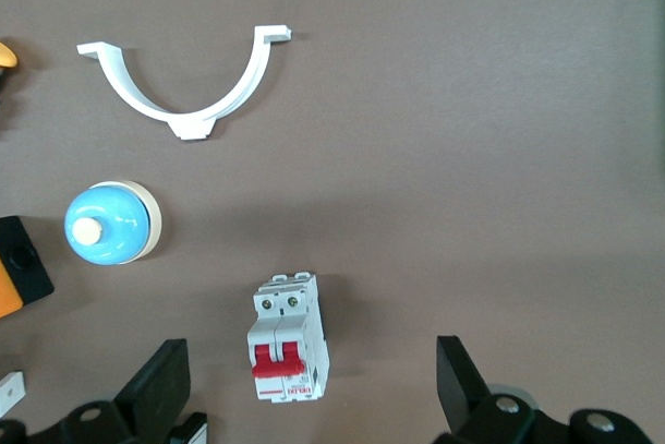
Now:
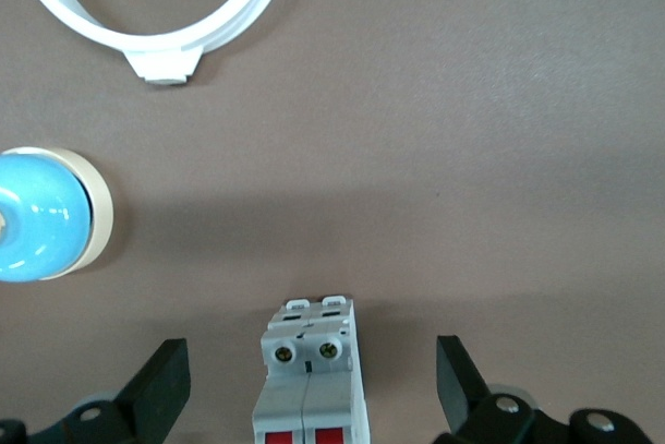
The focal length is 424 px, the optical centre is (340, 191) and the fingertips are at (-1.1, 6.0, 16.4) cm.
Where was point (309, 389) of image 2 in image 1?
[281, 322]
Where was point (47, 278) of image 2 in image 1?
[122, 263]
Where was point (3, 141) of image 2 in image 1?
[93, 176]
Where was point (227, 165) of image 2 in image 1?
[233, 189]
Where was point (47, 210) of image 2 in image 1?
[124, 220]
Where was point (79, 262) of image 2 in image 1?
[141, 253]
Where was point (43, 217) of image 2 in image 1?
[122, 225]
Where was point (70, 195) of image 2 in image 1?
[136, 211]
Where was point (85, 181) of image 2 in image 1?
[145, 202]
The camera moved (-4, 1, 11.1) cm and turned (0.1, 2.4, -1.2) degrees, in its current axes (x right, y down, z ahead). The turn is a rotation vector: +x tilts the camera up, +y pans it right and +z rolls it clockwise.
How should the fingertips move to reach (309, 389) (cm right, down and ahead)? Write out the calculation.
Same point in image 1: (281, 322)
Lens distortion: small
Corrected for the turn = (281, 322) rotated by (-0.1, -2.4, 1.2) degrees = (260, 322)
Parallax in y = 322 − 389 = -67 px
Pixels from centre = 322 − 191 = 131 px
Depth = (focal length × move down − pixels from centre × move ahead) ÷ parallax = (424 × 1 − 131 × 11.1) ÷ (-67) = (424 − 1454.1) ÷ (-67) = -1030.1 ÷ (-67) = 15.4 cm
Right of the camera = (x − centre x) × depth ÷ focal length = (309 − 340) × 15.4 ÷ 424 = -1.1 cm
Down from the camera = (y − centre y) × depth ÷ focal length = (389 − 191) × 15.4 ÷ 424 = 7.2 cm
Offset = (right, down, depth) − fingertips = (-1.1, 7.2, 15.4) − (-1.1, 6.0, 16.4) = (0.0, 1.2, -1.0) cm
If I closed now, would that point be between the fingertips? maybe
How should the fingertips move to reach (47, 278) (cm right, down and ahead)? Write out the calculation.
Same point in image 1: (122, 263)
Lens distortion: small
Corrected for the turn = (122, 263) rotated by (-0.1, -2.4, 1.2) degrees = (97, 261)
Parallax in x = 97 − 47 = 50 px
Pixels from centre = 97 − 340 = -243 px
Depth = (focal length × move right − pixels from centre × move ahead) ÷ parallax = (424 × (-4) − (-243) × 11.1) ÷ 50 = (-1696 − (-2697.3)) ÷ 50 = 1001.3 ÷ 50 = 20.0 cm
Right of the camera ≈ -14.0 cm
Down from the camera ≈ 4.2 cm
Offset = (right, down, depth) − fingertips = (-14.0, 4.2, 20.0) − (-1.1, 6.0, 16.4) = (-12.9, -1.8, 3.6) cm
If I closed now, would that point be between the fingertips? no
